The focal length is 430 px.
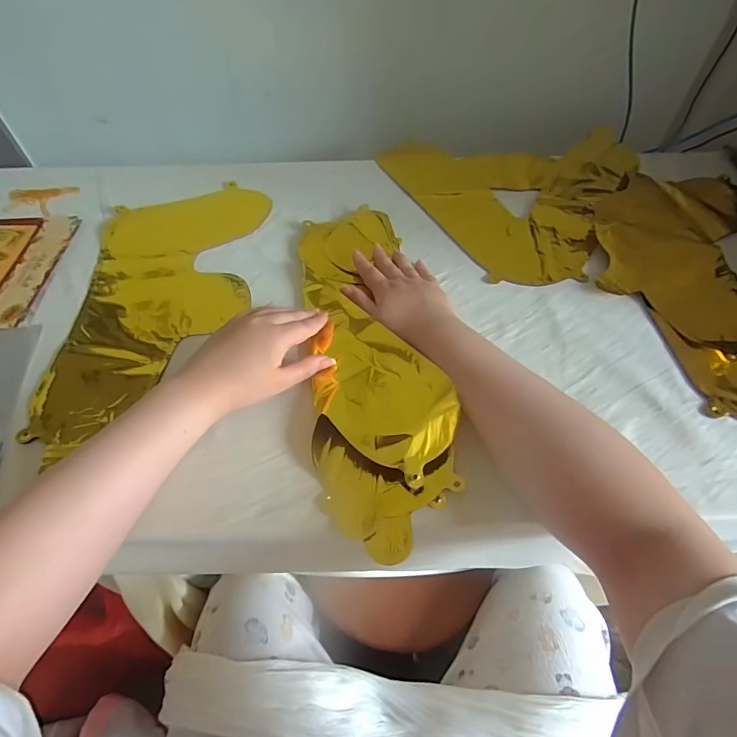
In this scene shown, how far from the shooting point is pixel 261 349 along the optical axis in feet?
1.29

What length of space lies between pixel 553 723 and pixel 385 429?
1.122ft

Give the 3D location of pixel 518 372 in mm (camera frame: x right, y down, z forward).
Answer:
(126, 4, 360)

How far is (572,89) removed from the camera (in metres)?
0.72

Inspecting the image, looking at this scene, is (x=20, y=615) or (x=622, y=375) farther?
(x=622, y=375)

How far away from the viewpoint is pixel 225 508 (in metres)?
0.37

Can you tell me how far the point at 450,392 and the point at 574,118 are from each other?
2.084 ft

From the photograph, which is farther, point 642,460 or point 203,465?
point 203,465

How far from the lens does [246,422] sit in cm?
40.7

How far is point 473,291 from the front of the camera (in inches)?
19.97

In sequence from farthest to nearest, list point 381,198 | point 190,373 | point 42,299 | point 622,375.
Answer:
point 381,198 > point 42,299 > point 622,375 > point 190,373

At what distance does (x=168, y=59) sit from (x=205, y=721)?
3.159 feet

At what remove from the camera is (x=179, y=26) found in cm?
70.9

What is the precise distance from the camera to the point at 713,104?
67.8cm

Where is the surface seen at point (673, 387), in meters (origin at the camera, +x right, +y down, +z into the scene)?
(0.306, 0.019, 0.427)

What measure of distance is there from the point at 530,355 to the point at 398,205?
0.962 feet

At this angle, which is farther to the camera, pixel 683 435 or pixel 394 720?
pixel 394 720

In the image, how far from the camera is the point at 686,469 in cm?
38.3

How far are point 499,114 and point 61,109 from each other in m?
0.82

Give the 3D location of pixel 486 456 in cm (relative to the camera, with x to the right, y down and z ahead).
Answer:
(10.3, 7.7, 37.3)

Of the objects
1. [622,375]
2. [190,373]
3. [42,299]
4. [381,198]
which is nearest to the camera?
[190,373]

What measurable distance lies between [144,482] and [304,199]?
17.63 inches

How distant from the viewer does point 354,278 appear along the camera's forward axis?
1.736 feet
